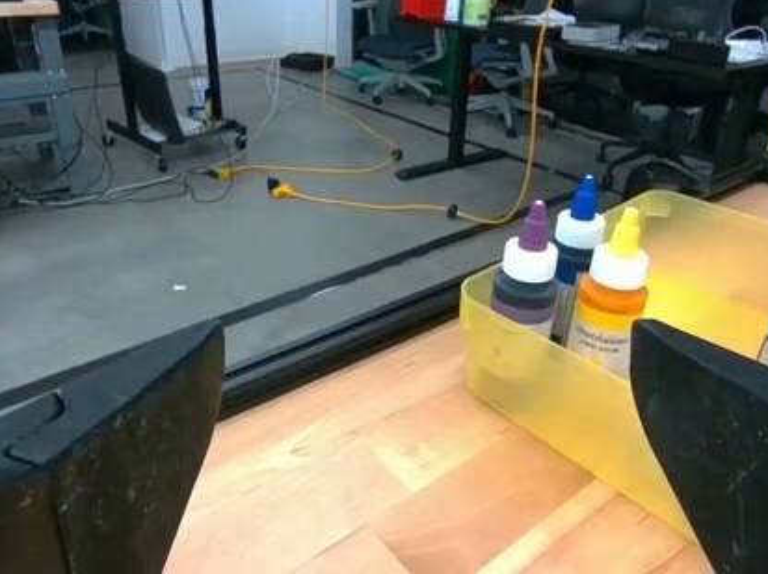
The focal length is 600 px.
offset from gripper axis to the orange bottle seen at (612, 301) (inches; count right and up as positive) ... (4, -3)
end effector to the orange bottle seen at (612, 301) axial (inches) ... 7
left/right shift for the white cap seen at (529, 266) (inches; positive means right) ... 3
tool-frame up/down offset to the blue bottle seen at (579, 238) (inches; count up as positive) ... -2
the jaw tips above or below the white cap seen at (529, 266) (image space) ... below
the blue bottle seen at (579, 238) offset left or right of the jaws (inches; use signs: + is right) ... 4
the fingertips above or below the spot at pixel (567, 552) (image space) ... above
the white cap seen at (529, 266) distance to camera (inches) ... 12
